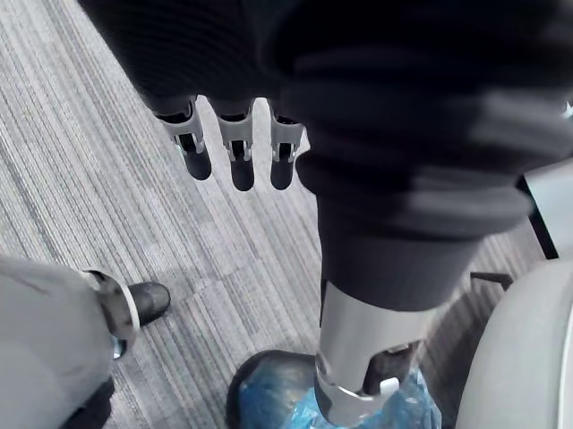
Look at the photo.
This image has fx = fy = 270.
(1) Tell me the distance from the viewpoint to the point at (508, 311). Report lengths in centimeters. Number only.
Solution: 63.5
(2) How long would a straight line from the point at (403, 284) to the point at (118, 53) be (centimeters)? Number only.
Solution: 8.9
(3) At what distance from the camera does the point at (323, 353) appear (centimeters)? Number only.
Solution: 9.3
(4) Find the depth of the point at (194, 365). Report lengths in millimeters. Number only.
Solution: 444
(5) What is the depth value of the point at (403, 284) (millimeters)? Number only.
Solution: 66
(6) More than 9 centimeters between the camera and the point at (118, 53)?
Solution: no
